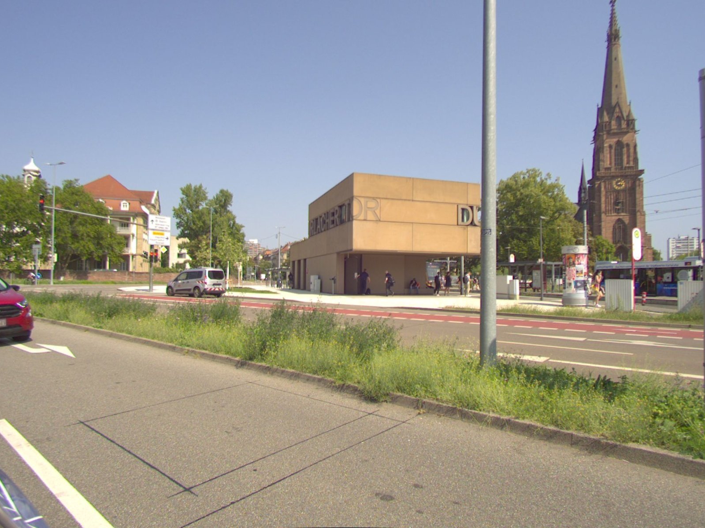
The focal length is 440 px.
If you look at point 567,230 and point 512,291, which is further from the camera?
point 567,230

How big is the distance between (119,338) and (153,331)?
1002 millimetres

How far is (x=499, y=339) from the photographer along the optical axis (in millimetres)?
10458

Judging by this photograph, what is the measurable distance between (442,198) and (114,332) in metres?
22.8

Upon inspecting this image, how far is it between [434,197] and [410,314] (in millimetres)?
13504

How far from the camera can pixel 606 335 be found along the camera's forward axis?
1117 centimetres

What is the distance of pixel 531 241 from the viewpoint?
248 ft

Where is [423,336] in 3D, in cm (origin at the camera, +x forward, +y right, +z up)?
(1102, 177, -177)

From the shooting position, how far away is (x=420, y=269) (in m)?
32.7

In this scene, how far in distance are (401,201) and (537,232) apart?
5515 centimetres

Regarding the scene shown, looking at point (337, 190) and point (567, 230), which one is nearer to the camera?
point (337, 190)

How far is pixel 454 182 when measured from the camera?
1151 inches

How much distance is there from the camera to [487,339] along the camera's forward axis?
10528 mm

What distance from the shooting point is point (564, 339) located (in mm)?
10334

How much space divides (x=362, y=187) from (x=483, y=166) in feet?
71.9

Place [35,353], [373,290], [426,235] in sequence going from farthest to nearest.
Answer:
1. [373,290]
2. [426,235]
3. [35,353]

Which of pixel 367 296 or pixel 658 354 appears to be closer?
pixel 658 354

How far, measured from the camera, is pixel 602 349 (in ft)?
29.7

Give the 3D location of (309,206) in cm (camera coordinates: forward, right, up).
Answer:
(3874, -380, 500)

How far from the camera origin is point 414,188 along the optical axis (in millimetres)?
28360

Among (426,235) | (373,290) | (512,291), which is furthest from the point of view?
(373,290)

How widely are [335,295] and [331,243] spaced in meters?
3.85

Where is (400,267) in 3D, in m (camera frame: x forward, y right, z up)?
(31.75, 3.47, -0.24)
